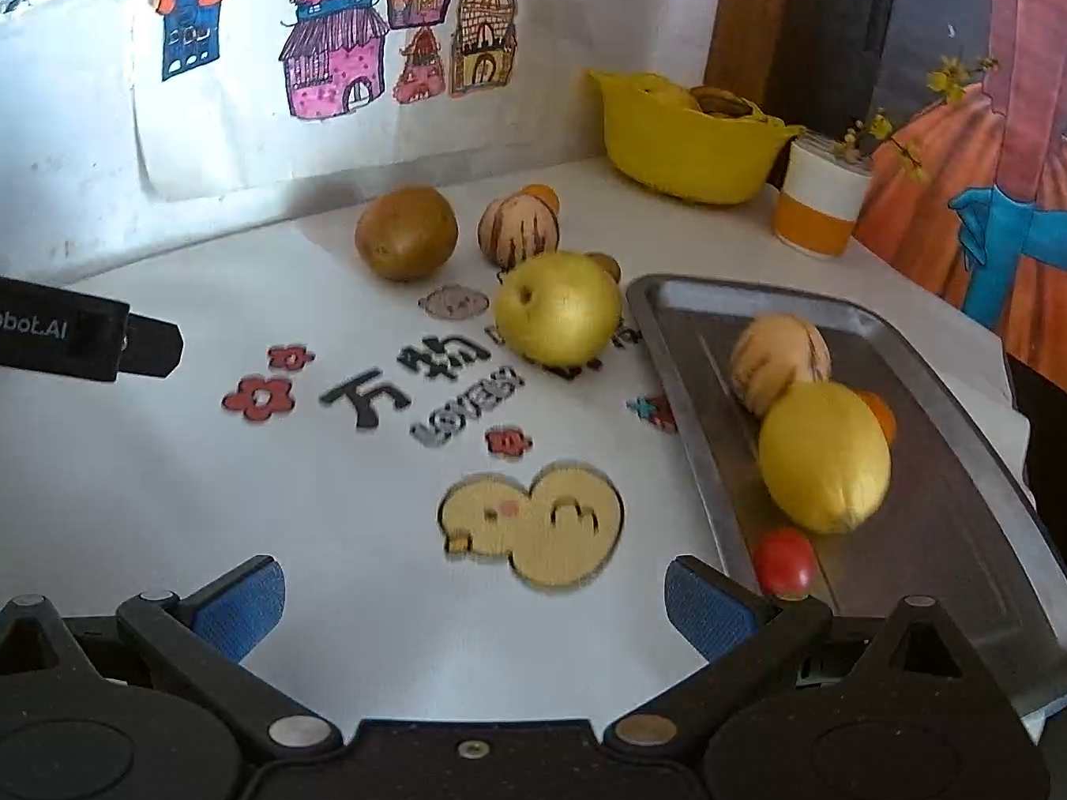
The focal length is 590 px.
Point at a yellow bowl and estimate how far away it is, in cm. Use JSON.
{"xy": [685, 147], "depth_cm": 45.3}
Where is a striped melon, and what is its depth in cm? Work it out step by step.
Pixel: (518, 228)
Edges: (478, 244), (559, 210)
Size in pixels = sqrt((559 - 478)^2 + (244 - 210)^2) = 88 px
Real size: about 5.3 cm
Depth = focal length * real size / size in pixels = 590 * 5.3 / 88 = 35.5 cm
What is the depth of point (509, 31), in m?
0.408
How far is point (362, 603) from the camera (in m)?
0.171
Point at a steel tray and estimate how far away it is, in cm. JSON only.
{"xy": [956, 506], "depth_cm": 22.2}
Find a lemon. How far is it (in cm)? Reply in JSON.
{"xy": [822, 457], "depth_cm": 18.6}
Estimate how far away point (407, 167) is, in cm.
41.5
